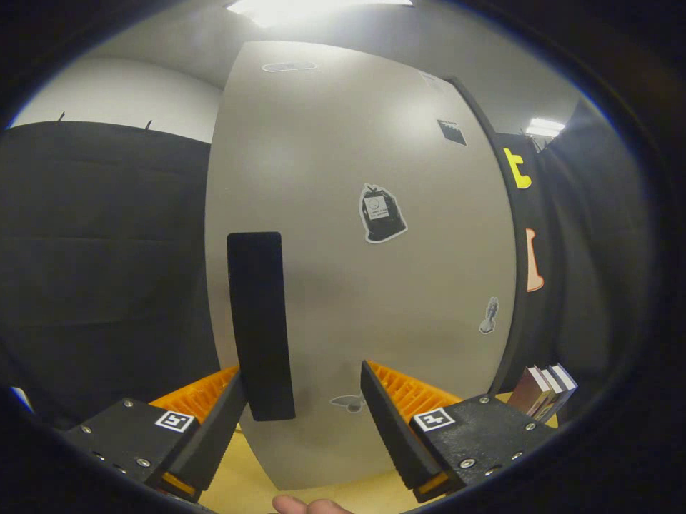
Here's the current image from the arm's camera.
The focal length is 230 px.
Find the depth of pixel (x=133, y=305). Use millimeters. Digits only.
629
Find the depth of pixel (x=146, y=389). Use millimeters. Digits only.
546
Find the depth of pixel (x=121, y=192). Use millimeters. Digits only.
612
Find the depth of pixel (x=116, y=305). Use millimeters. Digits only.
557
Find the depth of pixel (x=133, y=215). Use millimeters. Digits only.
674
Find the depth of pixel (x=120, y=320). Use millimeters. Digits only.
561
